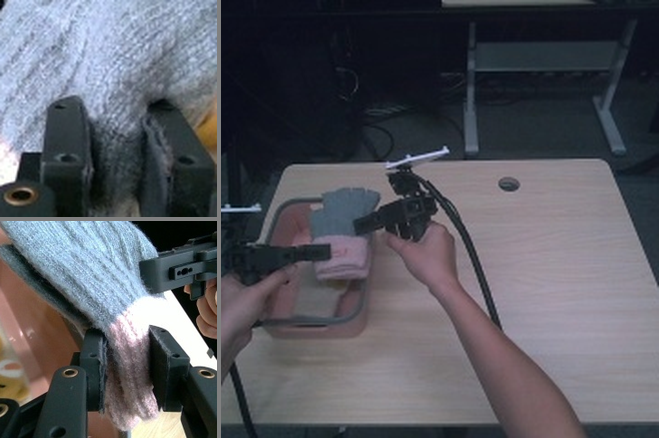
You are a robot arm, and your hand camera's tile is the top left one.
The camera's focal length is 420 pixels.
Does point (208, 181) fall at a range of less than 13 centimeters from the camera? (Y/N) Y
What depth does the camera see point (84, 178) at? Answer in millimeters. Close to 73 millimeters.
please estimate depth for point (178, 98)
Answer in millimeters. Somewhere near 97 millimeters.
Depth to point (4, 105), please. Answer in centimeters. Looks like 12.5 centimeters.
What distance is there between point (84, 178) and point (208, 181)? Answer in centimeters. Around 2.2 centimeters.
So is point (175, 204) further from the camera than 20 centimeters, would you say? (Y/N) N
